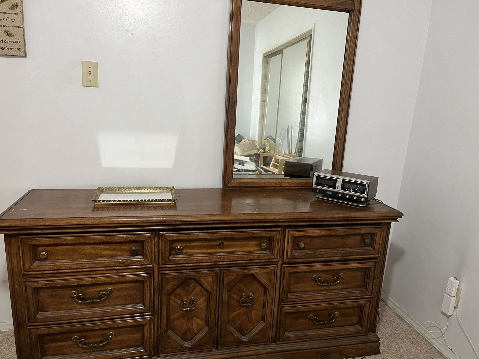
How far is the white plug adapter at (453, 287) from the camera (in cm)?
177.1
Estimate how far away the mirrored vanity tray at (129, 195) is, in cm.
156.1
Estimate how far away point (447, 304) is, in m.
1.79
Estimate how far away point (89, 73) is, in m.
1.61
